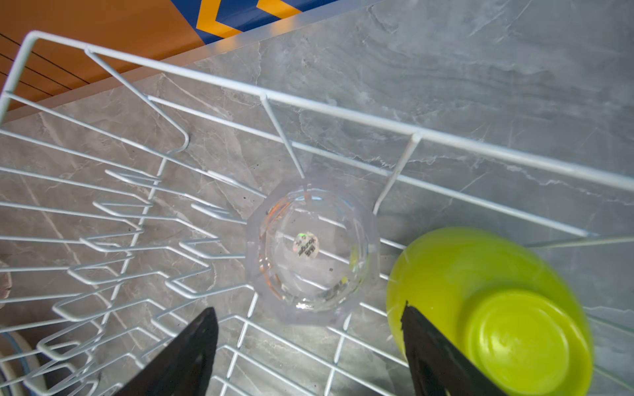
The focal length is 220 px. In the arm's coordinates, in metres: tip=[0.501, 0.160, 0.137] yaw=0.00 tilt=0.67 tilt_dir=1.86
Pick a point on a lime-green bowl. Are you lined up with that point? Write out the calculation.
Lime-green bowl: pixel (480, 291)
Spot straight below the gripper: (311, 311)
Gap right in the picture ≈ 0.084 m
Gap up in the picture ≈ 0.005 m
Picture right, in the arm's axes = (cos(yaw), sin(yaw)) = (cos(0.00), sin(0.00)) = (1.000, 0.000)
Picture up, in the arm's axes = (-sin(yaw), cos(yaw)) = (0.000, 1.000)
Move = gap right × picture right + gap up × picture up = 0.084 × (1.000, 0.000) + 0.005 × (0.000, 1.000) = (0.084, 0.005) m
Goal = tip + move = (0.501, 0.160) + (0.084, 0.005) = (0.585, 0.165) m
Length of the move = √(0.084² + 0.005²) = 0.084 m
Lined up (within 0.02 m)? 0.084 ≥ 0.02, so no
